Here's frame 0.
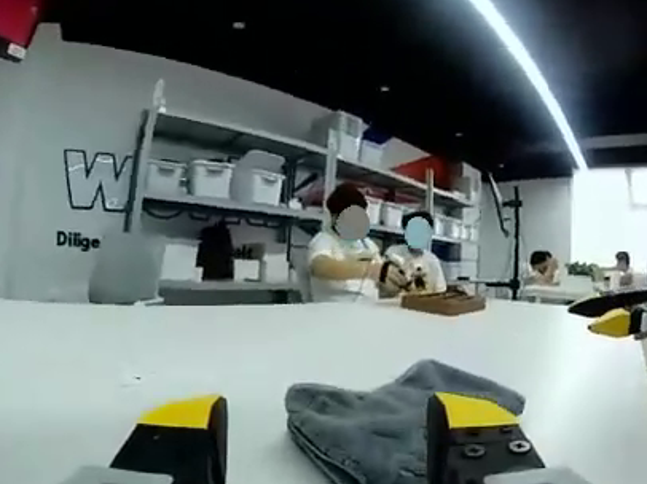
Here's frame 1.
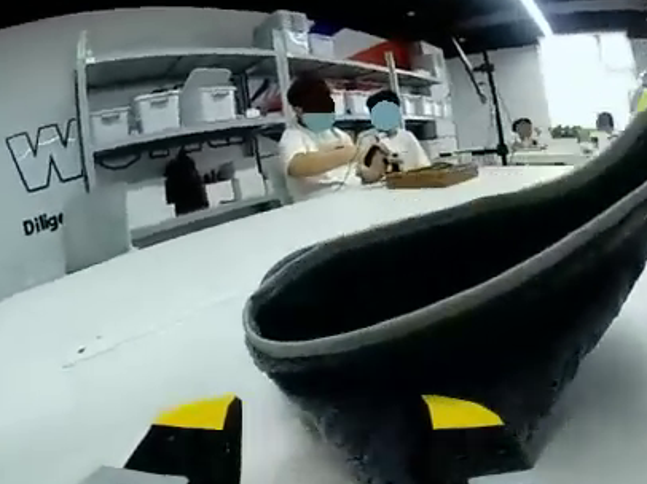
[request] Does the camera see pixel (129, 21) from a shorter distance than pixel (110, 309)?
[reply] no
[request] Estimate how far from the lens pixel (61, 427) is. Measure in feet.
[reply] 0.6 feet
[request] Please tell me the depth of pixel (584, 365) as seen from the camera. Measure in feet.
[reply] 0.6 feet
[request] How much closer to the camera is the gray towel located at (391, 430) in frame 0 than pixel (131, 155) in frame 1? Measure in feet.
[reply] 6.7 feet
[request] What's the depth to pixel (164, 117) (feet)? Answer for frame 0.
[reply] 6.6 feet
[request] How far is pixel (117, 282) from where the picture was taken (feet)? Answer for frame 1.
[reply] 1.9 feet
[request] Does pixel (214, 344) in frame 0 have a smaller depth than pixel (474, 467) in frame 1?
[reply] no
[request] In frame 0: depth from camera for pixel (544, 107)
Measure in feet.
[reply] 11.1 feet
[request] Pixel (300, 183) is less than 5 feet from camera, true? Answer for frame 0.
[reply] no
